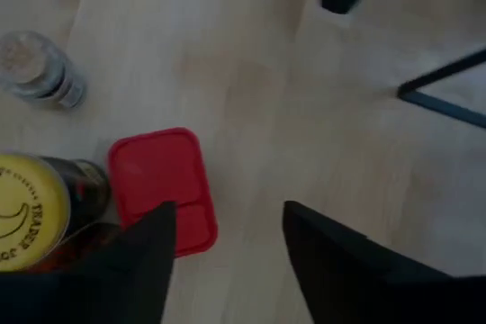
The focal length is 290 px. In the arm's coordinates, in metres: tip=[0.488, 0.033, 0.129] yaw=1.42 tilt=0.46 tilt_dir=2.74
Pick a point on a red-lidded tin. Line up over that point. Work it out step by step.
Red-lidded tin: at (162, 187)
Going straight down, the gripper lands at: (213, 205)
Gap right in the picture ≈ -0.026 m
Gap up in the picture ≈ 0.009 m
Picture right, in the arm's axes = (cos(yaw), sin(yaw)) = (cos(1.42), sin(1.42)) = (0.150, 0.989)
Picture up, in the arm's axes = (-sin(yaw), cos(yaw)) = (-0.989, 0.150)
Move = gap right × picture right + gap up × picture up = -0.026 × (0.150, 0.989) + 0.009 × (-0.989, 0.150) = (-0.013, -0.024) m
New position = tip + move = (0.488, 0.033) + (-0.013, -0.024) = (0.475, 0.009) m
Distance to move = √((-0.013)² + (-0.024)²) = 0.027 m
Lined up before the move (within 0.02 m)? 0.027 ≥ 0.02, so no
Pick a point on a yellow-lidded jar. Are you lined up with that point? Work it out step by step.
Yellow-lidded jar: at (0, 210)
Going straight down, the gripper lands at: (213, 205)
Gap right in the picture ≈ -0.088 m
Gap up in the picture ≈ 0.000 m
Picture right, in the arm's axes = (cos(yaw), sin(yaw)) = (cos(1.42), sin(1.42)) = (0.150, 0.989)
Picture up, in the arm's axes = (-sin(yaw), cos(yaw)) = (-0.989, 0.150)
Move = gap right × picture right + gap up × picture up = -0.088 × (0.150, 0.989) + 0.000 × (-0.989, 0.150) = (-0.013, -0.087) m
New position = tip + move = (0.488, 0.033) + (-0.013, -0.087) = (0.475, -0.054) m
Distance to move = √((-0.013)² + (-0.087)²) = 0.088 m
Lined up (within 0.02 m)? 0.088 ≥ 0.02, so no
